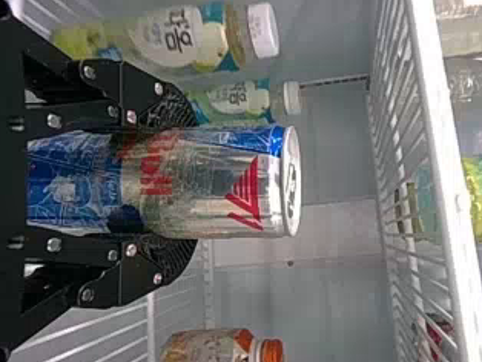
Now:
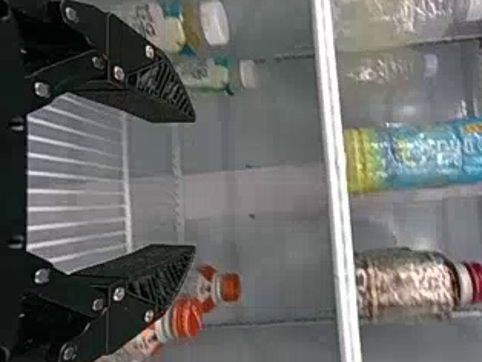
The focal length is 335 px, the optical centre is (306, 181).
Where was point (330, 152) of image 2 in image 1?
[446, 193]
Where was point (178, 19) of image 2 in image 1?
[221, 24]
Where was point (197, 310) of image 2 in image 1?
out of view
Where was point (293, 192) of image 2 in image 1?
[339, 235]
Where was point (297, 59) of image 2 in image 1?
[343, 82]
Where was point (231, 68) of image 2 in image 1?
[272, 91]
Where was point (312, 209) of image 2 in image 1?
[361, 253]
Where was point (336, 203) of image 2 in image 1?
[461, 265]
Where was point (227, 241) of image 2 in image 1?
[262, 293]
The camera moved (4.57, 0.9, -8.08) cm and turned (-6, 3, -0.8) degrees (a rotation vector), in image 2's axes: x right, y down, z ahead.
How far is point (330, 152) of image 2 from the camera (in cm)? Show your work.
In image 1: (446, 193)
Lens distortion: small
Corrected for the turn = (446, 193) rotated by (6, -3, 0.8) degrees = (426, 160)
Disparity in x = 426 - 330 = 96 px
Pixels from centre = 426 - 306 = 120 px
Depth = (focal length · move right - pixels from centre · move ahead) / disparity = (335 · 4.57 - 120 · (-8.08)) / 96 = (1530.95 - (-969.6)) / 96 = 2500.55 / 96 = 26.0 cm
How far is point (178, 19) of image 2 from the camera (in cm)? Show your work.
In image 1: (221, 24)
Lens distortion: small
Corrected for the turn = (221, 24) rotated by (6, -3, 0.8) degrees = (199, -25)
Disparity in y = -25 - 19 = -44 px
Pixels from centre = -25 - 181 = -206 px
Depth = (focal length · move down - pixels from centre · move ahead) / disparity = (335 · 0.9 - (-206) · (-8.08)) / (-44) = (301.5 - 1664.48) / (-44) = -1362.98 / (-44) = 31.0 cm
